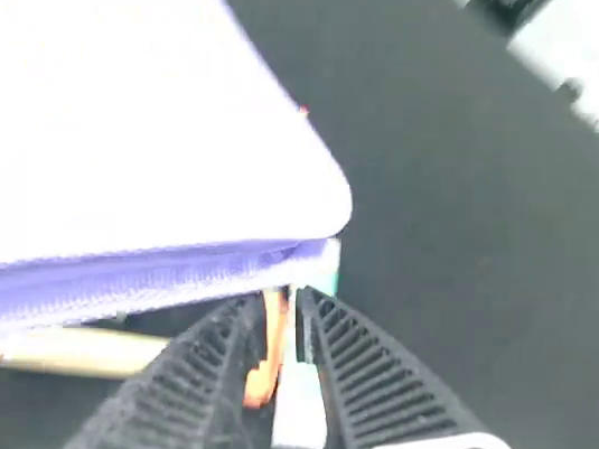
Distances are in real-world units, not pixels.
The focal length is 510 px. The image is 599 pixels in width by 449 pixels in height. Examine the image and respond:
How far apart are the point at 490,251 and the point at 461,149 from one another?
0.231ft

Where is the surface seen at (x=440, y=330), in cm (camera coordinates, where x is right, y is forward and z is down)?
(7.0, 25.0, 5.3)

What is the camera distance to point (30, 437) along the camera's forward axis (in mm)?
167

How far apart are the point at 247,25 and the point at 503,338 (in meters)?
0.22

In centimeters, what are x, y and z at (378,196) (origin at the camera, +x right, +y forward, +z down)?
(4.3, 27.5, -1.5)

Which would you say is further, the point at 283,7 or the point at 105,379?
the point at 283,7

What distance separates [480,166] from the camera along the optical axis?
0.32 meters

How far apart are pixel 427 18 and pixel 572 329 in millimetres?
235

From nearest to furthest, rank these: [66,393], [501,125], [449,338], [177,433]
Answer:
[177,433] < [66,393] < [449,338] < [501,125]

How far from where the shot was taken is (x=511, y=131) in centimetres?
34.9

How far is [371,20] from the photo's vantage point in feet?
1.13

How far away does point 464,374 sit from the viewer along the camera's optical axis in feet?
0.80

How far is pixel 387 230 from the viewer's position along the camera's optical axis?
266 mm

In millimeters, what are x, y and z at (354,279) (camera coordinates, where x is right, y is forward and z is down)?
(27, 244, 27)

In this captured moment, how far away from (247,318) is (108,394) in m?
0.10

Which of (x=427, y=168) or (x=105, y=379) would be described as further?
(x=427, y=168)

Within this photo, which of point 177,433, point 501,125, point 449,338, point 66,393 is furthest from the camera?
point 501,125

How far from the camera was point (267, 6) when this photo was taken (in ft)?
1.01

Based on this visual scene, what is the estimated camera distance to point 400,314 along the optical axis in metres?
0.24

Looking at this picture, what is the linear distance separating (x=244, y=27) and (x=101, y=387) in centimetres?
20.8

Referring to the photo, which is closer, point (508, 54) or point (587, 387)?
point (587, 387)

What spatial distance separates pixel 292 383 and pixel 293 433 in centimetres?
1.9

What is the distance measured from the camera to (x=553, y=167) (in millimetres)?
350
